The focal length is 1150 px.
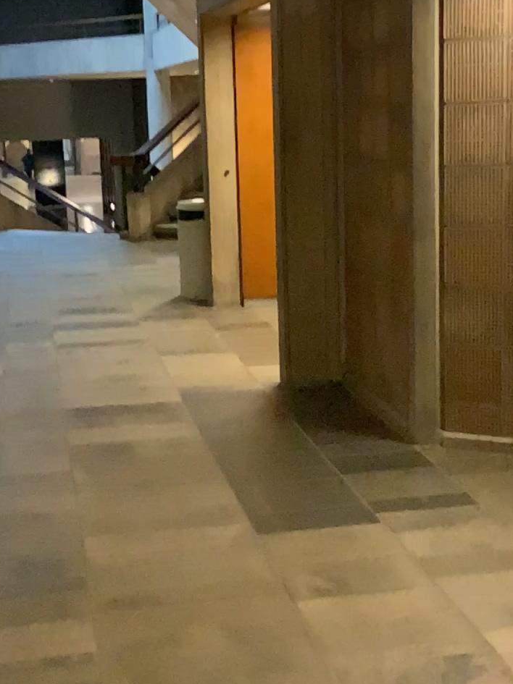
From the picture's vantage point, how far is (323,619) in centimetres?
334

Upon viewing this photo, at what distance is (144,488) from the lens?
14.6ft

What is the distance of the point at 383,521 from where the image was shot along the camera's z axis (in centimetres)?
408

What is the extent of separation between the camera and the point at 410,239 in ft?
15.9

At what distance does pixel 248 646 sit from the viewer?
3187mm

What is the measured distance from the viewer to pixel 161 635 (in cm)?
326

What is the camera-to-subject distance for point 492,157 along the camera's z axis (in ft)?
15.3

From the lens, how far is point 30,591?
3.55 meters
